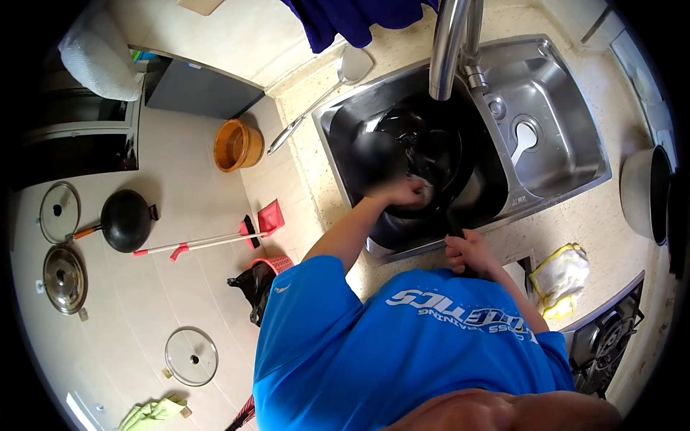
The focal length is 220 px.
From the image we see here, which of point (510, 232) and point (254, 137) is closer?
point (510, 232)

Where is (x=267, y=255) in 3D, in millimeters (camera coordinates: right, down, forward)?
(-658, 264, 1719)

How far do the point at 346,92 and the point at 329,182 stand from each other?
0.21 meters

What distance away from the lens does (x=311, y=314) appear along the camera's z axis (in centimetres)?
21.1

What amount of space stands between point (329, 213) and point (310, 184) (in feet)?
0.27

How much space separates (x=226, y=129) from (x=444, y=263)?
164.2 centimetres

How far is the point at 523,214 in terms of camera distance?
34.4 cm

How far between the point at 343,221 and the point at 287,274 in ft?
0.48

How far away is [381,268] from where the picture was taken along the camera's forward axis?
0.48m

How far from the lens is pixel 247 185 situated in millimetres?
1708

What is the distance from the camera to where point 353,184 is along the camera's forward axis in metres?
0.56

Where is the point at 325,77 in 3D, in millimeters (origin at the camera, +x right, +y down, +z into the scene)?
(-55, -359, 457)

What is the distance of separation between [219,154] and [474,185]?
171.2 cm

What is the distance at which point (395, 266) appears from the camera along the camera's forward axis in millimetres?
469

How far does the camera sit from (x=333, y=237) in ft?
1.27

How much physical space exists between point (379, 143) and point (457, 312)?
0.48 m

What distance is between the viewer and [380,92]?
0.46m

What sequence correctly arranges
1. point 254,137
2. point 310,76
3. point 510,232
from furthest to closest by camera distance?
1. point 254,137
2. point 310,76
3. point 510,232

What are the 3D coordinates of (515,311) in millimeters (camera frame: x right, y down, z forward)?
(229, 122, 221)

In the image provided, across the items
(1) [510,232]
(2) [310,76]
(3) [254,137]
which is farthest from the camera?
(3) [254,137]

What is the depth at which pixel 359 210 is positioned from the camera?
0.41 meters
